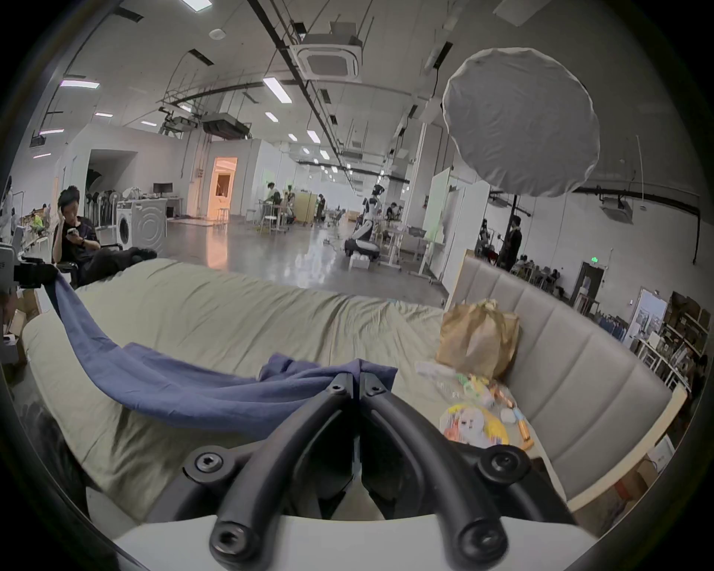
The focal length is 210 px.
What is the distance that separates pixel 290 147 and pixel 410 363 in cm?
840.2

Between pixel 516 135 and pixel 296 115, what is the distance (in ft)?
24.213

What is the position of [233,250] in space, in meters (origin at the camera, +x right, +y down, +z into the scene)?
(-2.264, -0.641, 3.405)

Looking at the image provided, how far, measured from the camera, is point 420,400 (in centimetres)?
51.1

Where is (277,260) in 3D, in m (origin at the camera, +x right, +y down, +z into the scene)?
(-1.334, -0.428, 3.328)

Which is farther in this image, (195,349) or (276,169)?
(276,169)

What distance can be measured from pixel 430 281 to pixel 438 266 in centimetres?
43.4

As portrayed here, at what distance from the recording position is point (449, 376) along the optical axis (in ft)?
2.001

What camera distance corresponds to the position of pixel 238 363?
1.647 feet

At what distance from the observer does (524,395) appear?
0.468m

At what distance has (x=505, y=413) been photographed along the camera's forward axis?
1.466 feet

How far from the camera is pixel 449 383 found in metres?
0.582

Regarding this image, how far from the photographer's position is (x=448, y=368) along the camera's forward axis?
63.8cm

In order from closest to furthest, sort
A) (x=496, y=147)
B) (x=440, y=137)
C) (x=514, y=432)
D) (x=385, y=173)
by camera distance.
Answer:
(x=514, y=432) < (x=496, y=147) < (x=440, y=137) < (x=385, y=173)

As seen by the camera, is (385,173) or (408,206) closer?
(408,206)

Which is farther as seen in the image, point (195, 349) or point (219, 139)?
point (219, 139)

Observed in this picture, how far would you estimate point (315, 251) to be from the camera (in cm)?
422.2

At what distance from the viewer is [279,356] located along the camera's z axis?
554mm

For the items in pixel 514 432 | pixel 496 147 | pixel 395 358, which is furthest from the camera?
pixel 496 147

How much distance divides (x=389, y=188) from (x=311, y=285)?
5294 mm

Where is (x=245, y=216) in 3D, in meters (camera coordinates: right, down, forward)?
(-3.603, -2.226, 5.983)

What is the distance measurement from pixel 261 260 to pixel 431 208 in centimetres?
342.6

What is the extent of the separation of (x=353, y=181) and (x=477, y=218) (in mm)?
5404
